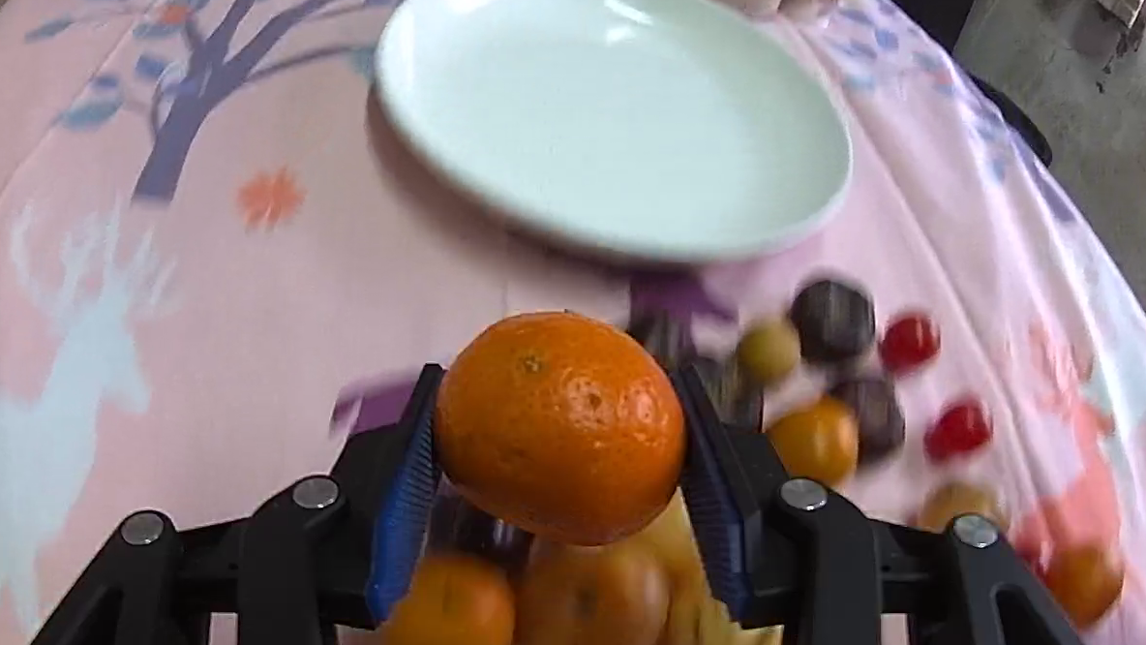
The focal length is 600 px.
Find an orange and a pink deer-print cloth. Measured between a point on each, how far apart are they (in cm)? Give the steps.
Orange: at (557, 433), depth ≈ 8.6 cm
Pink deer-print cloth: at (155, 258), depth ≈ 21.0 cm
Gap in the image plane ≈ 17.0 cm
Depth gap = 21.0 - 8.6 = 12.4 cm
Straight-line distance = sqrt(gap in the image plane^2 + depth gap^2) = sqrt(17.0^2 + 12.4^2) = 21.0 cm
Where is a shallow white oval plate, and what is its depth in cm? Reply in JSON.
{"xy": [612, 109], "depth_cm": 32.1}
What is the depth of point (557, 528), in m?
0.09
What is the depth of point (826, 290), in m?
0.24
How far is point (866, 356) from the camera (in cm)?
24.5
